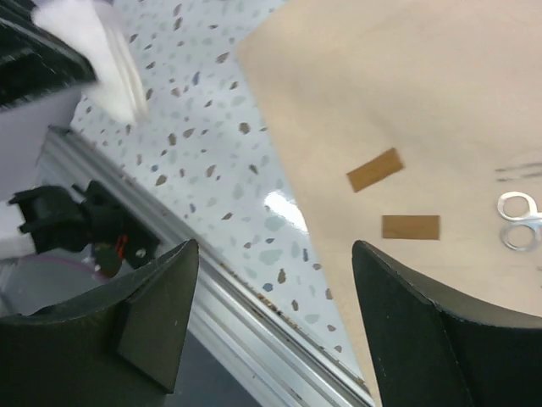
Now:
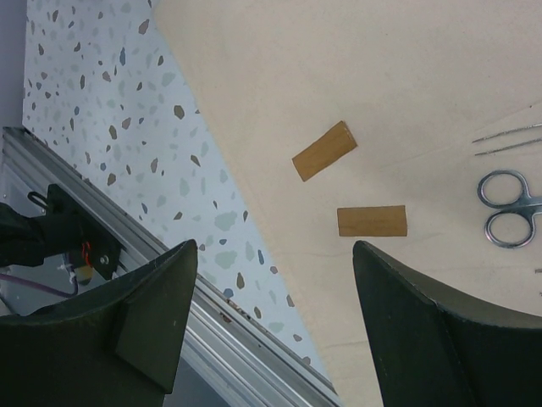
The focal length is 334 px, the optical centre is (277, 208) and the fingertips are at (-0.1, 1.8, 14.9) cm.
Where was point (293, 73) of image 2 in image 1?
[356, 108]
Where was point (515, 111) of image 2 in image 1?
[528, 151]
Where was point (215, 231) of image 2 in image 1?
[263, 231]
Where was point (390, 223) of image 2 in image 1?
[426, 229]
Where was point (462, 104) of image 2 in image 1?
[490, 143]
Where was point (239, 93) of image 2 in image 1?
[305, 119]
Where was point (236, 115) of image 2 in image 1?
[300, 136]
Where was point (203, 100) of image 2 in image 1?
[270, 121]
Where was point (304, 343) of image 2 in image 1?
[337, 333]
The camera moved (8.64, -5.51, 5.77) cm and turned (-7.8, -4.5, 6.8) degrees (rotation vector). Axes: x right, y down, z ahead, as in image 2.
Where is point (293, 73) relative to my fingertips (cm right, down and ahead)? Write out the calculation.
Match in image 1: (356, 108)
Lens distortion: small
Without the rotation = (356, 108) rotated by (7.8, 4.5, -6.8) degrees = (373, 42)
Disparity in x = 373 − 293 = 80 px
Pixels from centre = 373 − 277 = 96 px
Depth = (focal length × move right − pixels from centre × move ahead) / disparity = (334 × 8.64 − 96 × 5.77) / 80 = (2885.76 − 553.92) / 80 = 2331.84 / 80 = 29.1 cm
Right of the camera = (x − centre x) × depth / focal length = (293 − 277) × 29.1 / 334 = 1.4 cm
Down from the camera = (y − centre y) × depth / focal length = (73 − 208) × 29.1 / 334 = -11.8 cm
Offset = (right, down, depth) − fingertips = (1.4, -11.8, 29.1) − (-0.1, 1.8, 14.9) = (1.5, -13.6, 14.2) cm
Is that point where the fingertips would close? no
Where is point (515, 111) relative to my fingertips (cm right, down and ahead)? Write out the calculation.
Match in image 1: (528, 151)
Lens distortion: small
Without the rotation = (528, 151) rotated by (7.8, 4.5, -6.8) degrees = (571, 62)
Disparity in x = 571 − 515 = 56 px
Pixels from centre = 571 − 277 = 294 px
Depth = (focal length × move right − pixels from centre × move ahead) / disparity = (334 × 8.64 − 294 × 5.77) / 56 = (2885.76 − 1696.38) / 56 = 1189.38 / 56 = 21.2 cm
Right of the camera ≈ 15.3 cm
Down from the camera ≈ -6.3 cm
Offset = (right, down, depth) − fingertips = (15.3, -6.3, 21.2) − (-0.1, 1.8, 14.9) = (15.4, -8.1, 6.3) cm
Is that point where the fingertips would close? no
